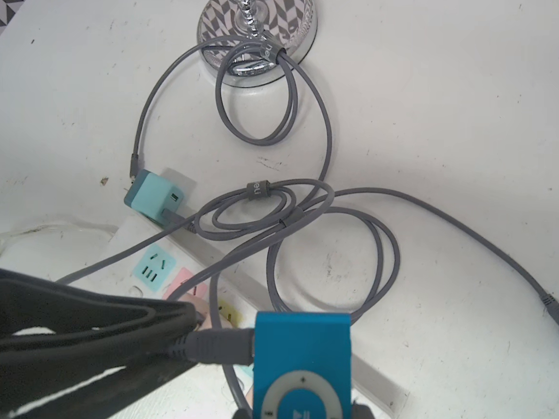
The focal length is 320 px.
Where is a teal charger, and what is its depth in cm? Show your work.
Location: (153, 196)
Edge pixels: (132, 184), (176, 209)
Size in the image = sqrt((176 - 132)^2 + (209 - 184)^2) = 51 px
Physical size: about 5.1 cm
Depth = focal length * physical size / size in the image = 320 * 5.1 / 51 = 32.0 cm
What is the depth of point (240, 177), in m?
0.35
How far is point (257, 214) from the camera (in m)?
0.33
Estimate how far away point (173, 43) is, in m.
0.42
